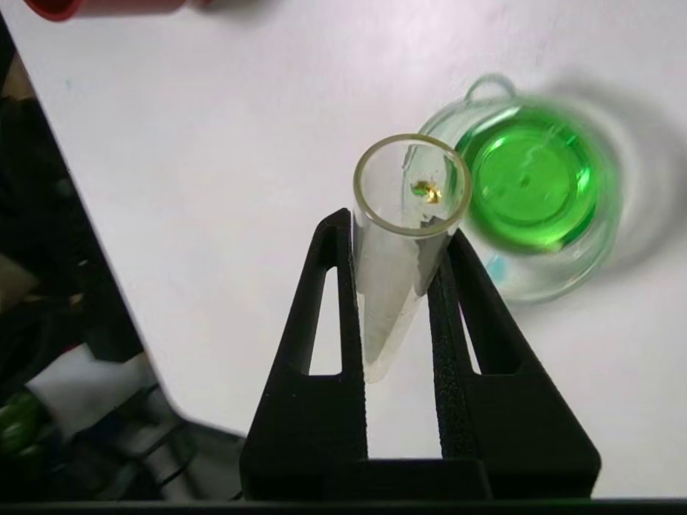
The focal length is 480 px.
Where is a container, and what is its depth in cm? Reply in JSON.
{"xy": [546, 286], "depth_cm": 23.8}
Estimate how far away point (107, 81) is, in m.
0.379
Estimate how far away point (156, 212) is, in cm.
40.8
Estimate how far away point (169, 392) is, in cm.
52.6
